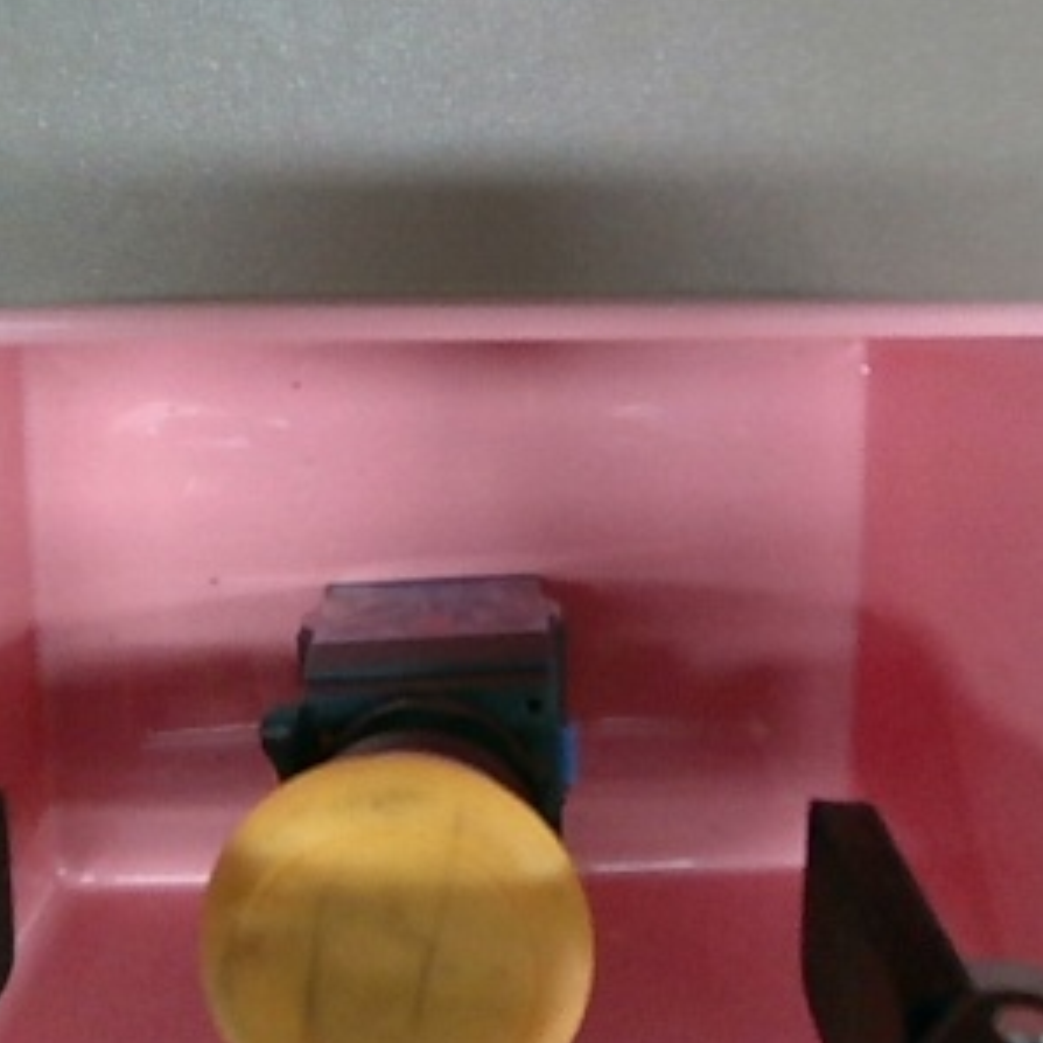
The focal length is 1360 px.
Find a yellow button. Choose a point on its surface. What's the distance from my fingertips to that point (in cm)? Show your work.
Where the fingertips would meet: at (420, 834), depth ≈ 16.4 cm
Yellow button: at (397, 911), depth ≈ 12.6 cm
Ahead = object depth - fingertip depth = 12.6 - 16.4 = -3.8 cm
Right of the fingertips ≈ 0.0 cm
Down from the fingertips ≈ -0.6 cm
Total distance = √(ahead² + right² + down²) = √((-3.8)² + 0.0² + (-0.6)²) = 3.8 cm
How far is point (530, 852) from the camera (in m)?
0.13
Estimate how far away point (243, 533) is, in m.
0.21
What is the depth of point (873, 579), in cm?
21.2
